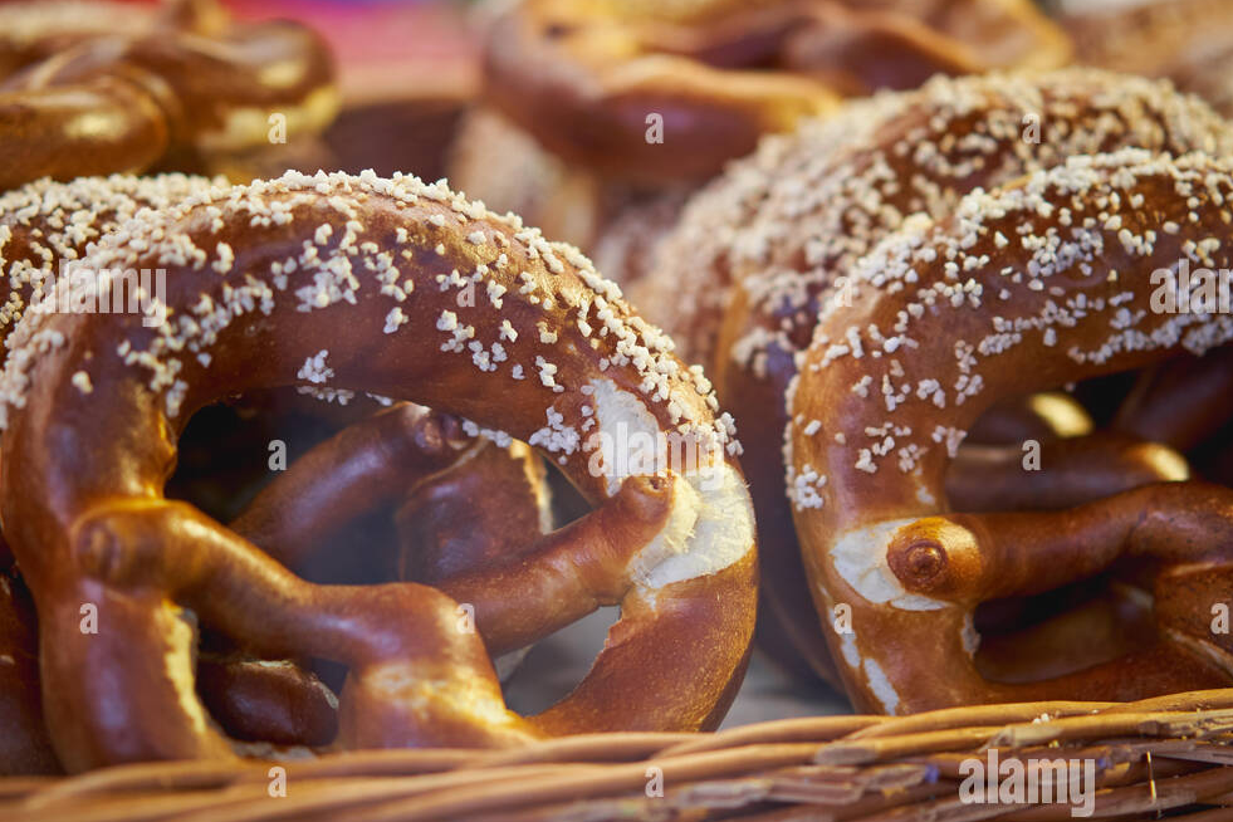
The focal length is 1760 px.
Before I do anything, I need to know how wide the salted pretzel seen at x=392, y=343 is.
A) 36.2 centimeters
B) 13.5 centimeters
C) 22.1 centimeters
B
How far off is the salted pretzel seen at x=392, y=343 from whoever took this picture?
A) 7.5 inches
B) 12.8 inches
B
